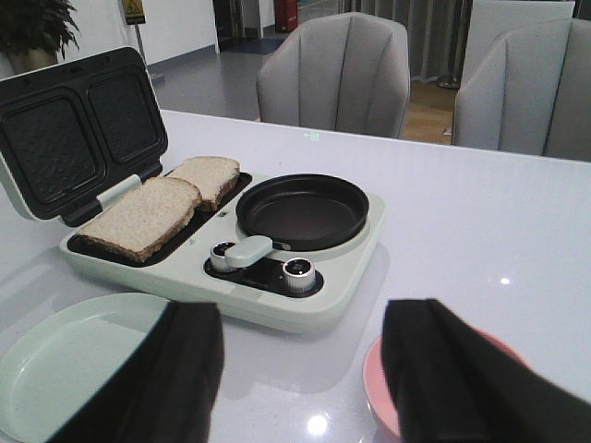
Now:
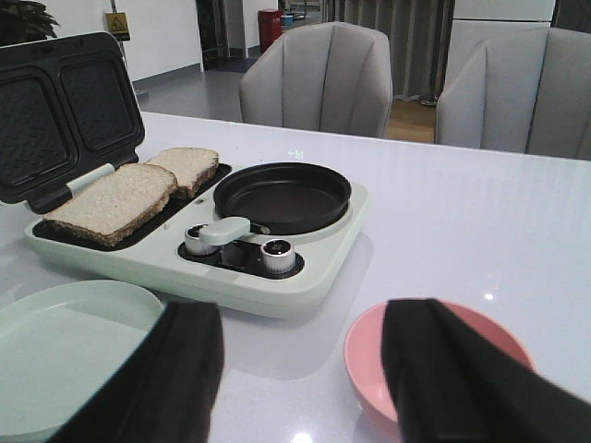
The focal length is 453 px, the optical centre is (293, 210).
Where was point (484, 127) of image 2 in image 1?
[503, 122]
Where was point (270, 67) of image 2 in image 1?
[286, 61]
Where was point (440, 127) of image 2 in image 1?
[458, 123]
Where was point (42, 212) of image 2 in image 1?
[74, 225]
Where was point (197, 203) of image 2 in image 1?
[220, 216]
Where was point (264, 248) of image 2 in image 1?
[286, 268]
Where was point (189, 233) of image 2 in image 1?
[215, 251]
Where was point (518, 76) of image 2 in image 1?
[538, 69]
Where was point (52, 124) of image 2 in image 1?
[82, 140]
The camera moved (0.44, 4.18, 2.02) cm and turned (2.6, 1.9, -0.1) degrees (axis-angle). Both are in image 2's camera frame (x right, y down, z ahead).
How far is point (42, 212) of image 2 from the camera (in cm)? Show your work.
Match in image 1: (74, 225)
Lens distortion: small
Corrected for the turn = (74, 225) rotated by (-2.6, -1.9, 0.1) degrees = (55, 246)
Parallax in y = 246 - 212 = 34 px
Pixels from centre = 246 - 210 = 36 px
Depth = (focal length · move down - pixels from centre · move ahead) / parallax = (453 · 4.18 - 36 · 2.02) / 34 = (1893.54 - 72.72) / 34 = 1820.82 / 34 = 53.6 cm
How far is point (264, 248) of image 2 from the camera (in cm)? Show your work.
Match in image 1: (286, 268)
Lens distortion: small
Corrected for the turn = (286, 268) rotated by (-2.6, -1.9, 0.1) degrees = (271, 289)
Parallax in y = 289 - 248 = 41 px
Pixels from centre = 289 - 210 = 79 px
Depth = (focal length · move down - pixels from centre · move ahead) / parallax = (453 · 4.18 - 79 · 2.02) / 41 = (1893.54 - 159.58) / 41 = 1733.96 / 41 = 42.3 cm
